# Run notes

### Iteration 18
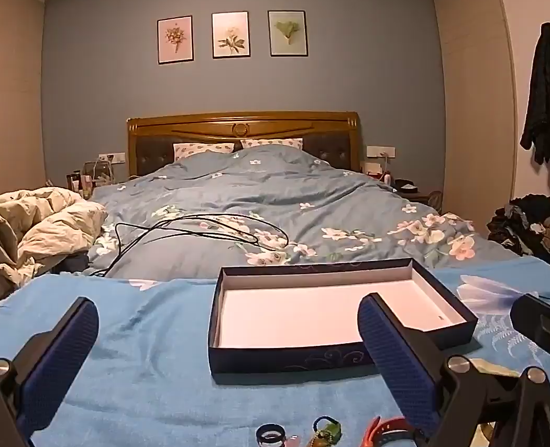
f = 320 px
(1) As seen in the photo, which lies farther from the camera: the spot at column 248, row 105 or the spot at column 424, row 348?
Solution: The spot at column 248, row 105
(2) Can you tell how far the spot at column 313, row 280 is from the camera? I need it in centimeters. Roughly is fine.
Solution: 46 centimeters
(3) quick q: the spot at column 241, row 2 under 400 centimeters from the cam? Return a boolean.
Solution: True

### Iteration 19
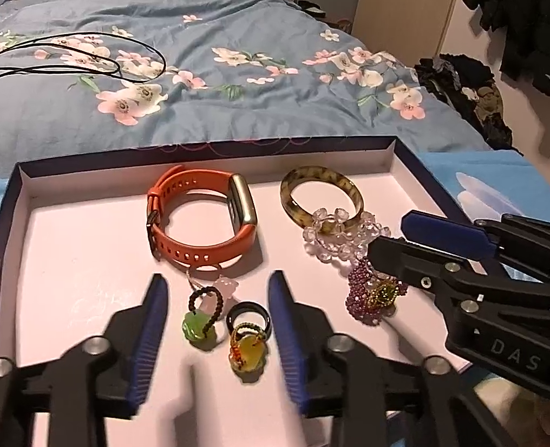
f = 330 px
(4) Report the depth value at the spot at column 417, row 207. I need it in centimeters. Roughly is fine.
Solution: 26 centimeters
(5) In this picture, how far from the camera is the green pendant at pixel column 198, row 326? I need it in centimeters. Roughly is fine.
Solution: 15 centimeters
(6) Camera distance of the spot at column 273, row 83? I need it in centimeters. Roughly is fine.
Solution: 61 centimeters
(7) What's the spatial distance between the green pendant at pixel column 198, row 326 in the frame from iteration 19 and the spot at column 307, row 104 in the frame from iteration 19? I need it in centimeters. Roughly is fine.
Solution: 53 centimeters
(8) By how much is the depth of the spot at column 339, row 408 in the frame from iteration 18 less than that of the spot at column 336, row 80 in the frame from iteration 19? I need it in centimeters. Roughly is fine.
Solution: 44 centimeters
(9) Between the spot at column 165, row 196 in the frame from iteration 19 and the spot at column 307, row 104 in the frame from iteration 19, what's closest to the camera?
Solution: The spot at column 165, row 196 in the frame from iteration 19
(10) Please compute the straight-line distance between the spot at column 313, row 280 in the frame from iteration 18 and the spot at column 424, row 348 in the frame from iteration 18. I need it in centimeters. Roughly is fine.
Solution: 39 centimeters
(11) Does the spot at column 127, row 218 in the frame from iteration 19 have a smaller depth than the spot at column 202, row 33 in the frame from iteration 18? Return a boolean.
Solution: True
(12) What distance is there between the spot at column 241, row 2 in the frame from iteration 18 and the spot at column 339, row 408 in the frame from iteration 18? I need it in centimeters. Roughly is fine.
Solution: 270 centimeters
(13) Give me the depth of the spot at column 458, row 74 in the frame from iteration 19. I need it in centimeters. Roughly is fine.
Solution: 131 centimeters
